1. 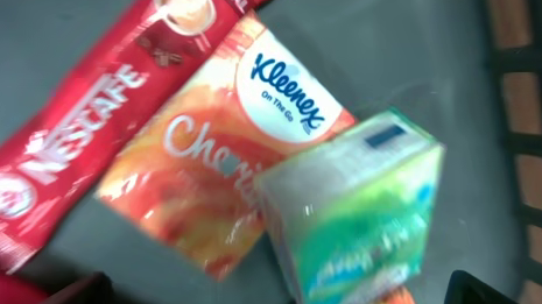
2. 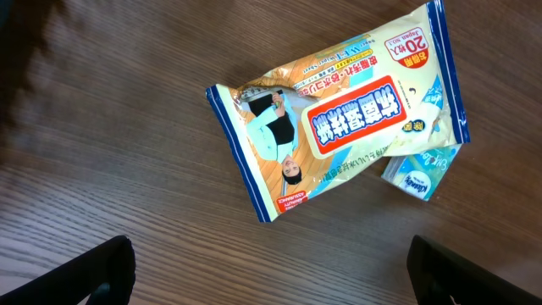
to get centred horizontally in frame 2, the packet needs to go left.
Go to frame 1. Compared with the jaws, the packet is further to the left in the image.
